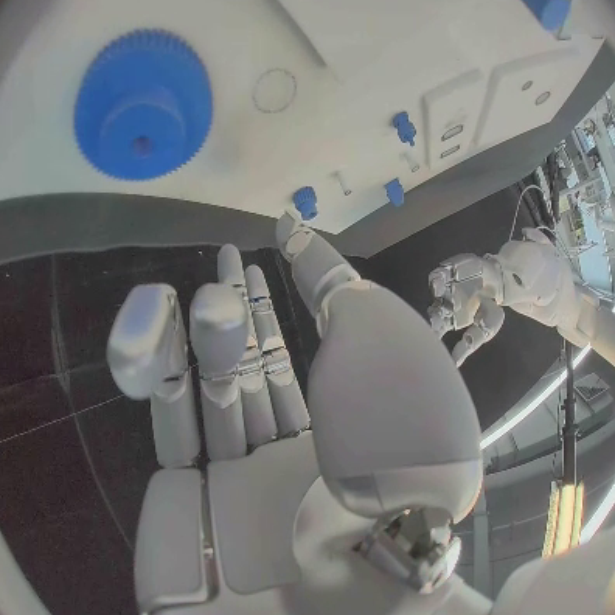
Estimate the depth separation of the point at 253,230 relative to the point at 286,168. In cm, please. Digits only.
8.3
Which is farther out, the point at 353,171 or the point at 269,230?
point at 269,230
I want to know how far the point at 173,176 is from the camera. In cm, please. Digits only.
10.9
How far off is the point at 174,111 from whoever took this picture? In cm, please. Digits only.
5.8
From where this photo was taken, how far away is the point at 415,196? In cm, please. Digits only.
31.1
